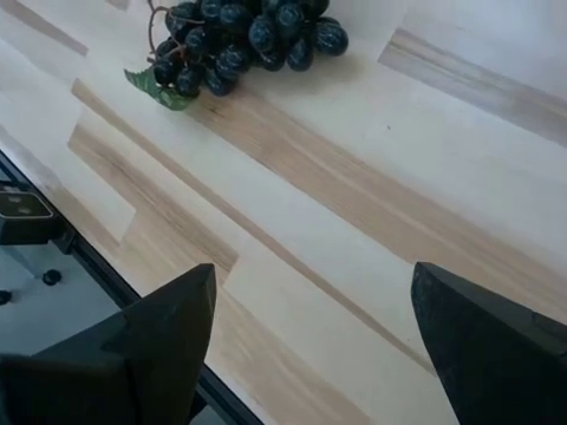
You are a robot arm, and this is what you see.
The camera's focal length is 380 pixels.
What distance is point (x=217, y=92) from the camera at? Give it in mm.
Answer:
263
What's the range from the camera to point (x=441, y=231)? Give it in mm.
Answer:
211
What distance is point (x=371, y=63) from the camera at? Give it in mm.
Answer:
232
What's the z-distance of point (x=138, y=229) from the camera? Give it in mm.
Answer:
313
